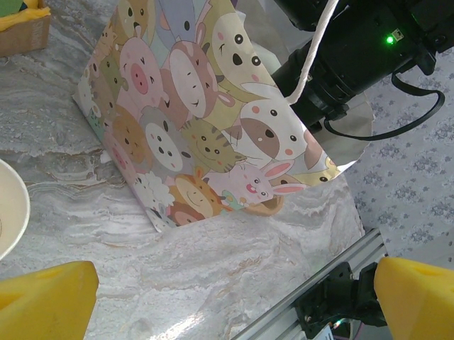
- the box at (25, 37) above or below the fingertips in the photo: above
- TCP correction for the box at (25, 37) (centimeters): 23.2 to the left / 7.4 up
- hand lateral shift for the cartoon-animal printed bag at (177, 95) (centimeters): 4.2 to the left
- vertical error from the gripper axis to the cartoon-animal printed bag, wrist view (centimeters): 3.3 up
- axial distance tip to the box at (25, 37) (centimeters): 26.9
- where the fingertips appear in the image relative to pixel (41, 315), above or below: above
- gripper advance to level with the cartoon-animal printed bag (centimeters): 14.2
